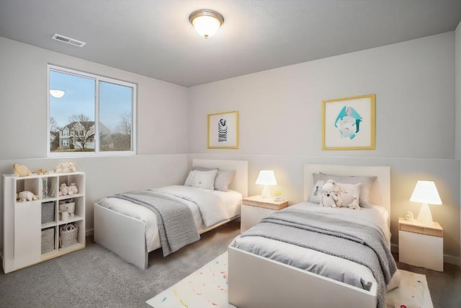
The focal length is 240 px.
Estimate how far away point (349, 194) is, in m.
2.705
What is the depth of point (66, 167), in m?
2.975
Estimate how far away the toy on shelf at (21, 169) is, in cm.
261.3
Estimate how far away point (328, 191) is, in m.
2.768
